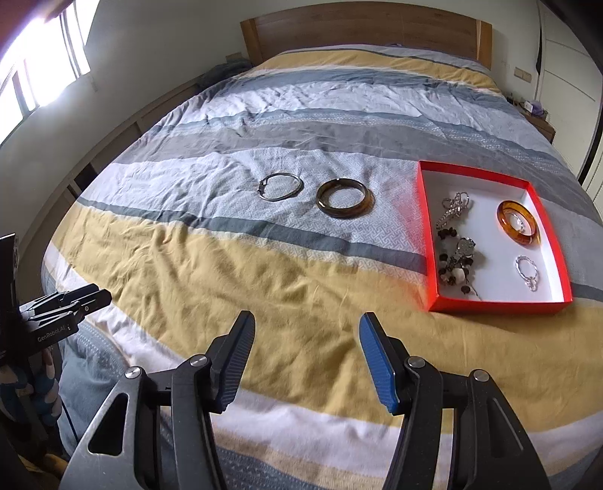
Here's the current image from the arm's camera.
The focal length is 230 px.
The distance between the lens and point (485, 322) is 17.2 cm.
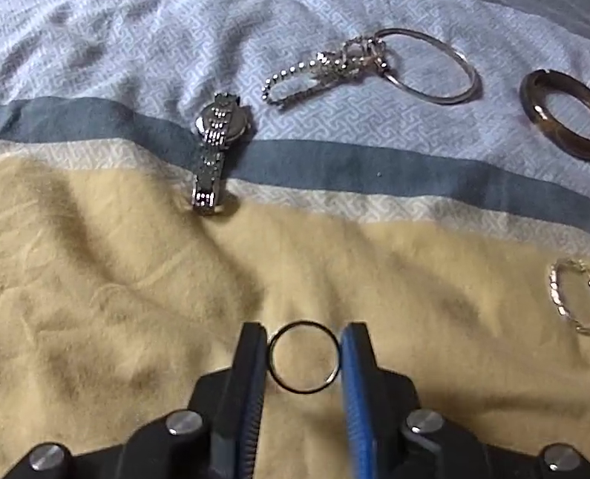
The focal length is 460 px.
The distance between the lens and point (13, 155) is 17.7 cm.
